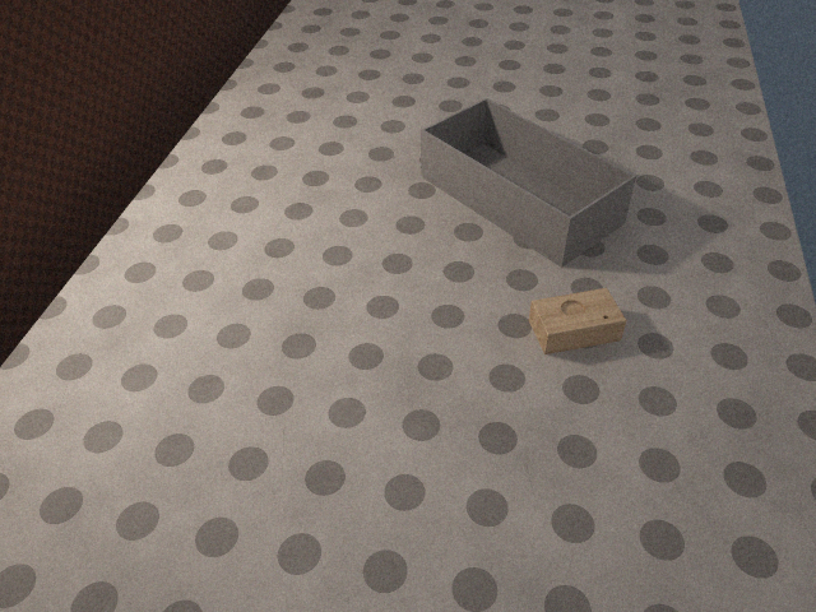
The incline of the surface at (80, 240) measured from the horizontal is 90 deg.
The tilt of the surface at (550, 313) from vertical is 90 deg.
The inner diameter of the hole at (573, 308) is 20 mm.
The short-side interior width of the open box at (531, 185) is 88 mm.
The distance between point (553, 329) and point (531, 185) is 223 mm.
